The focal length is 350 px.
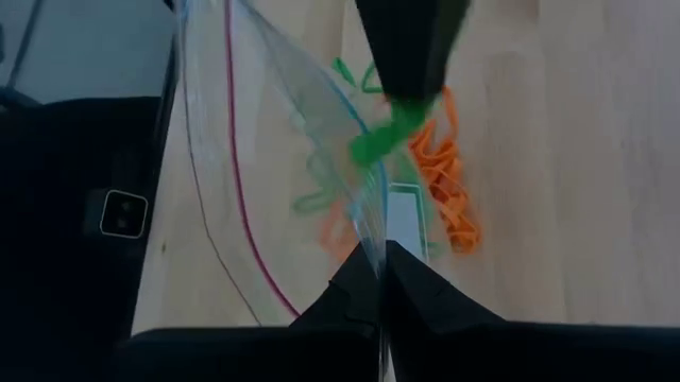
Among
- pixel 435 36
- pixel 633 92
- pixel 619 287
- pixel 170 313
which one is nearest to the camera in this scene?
pixel 435 36

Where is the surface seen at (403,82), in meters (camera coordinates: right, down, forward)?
(0.015, -0.027, 0.085)

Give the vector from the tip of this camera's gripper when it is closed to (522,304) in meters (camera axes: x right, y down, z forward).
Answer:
(0.114, 0.058, 0.126)

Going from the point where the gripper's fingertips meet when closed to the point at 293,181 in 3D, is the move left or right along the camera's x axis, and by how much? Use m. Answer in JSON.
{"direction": "left", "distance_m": 0.055}

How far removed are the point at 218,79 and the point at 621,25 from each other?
367 mm

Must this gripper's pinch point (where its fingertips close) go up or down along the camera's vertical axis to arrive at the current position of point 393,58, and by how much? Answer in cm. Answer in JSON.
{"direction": "up", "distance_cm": 5.1}

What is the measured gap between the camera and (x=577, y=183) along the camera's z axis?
242mm

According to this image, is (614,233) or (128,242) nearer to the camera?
(614,233)

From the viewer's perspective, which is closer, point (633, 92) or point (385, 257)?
point (385, 257)

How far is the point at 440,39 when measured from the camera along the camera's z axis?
0.080 m

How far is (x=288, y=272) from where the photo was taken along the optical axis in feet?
0.988

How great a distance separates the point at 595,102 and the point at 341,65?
21.1 centimetres

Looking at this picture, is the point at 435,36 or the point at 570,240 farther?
the point at 570,240

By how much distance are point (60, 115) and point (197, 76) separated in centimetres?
22.6

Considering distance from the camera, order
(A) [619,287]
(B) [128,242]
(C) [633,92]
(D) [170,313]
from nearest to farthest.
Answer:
(A) [619,287]
(C) [633,92]
(D) [170,313]
(B) [128,242]

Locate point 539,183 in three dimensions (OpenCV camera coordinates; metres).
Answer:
(0.144, -0.007, 0.250)

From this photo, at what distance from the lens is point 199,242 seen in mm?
337

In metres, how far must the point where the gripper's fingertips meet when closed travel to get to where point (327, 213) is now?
0.193

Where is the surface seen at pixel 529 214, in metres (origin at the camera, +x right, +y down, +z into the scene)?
(0.135, 0.016, 0.247)

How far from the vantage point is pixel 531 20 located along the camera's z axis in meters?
0.279

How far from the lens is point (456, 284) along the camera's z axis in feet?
0.828

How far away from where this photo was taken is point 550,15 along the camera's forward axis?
275 mm

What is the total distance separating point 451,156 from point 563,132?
0.269ft

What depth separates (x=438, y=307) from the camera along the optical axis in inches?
2.42

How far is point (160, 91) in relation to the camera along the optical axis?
1.332 feet

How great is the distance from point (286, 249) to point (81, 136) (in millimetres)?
321

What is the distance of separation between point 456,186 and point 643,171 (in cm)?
12.1
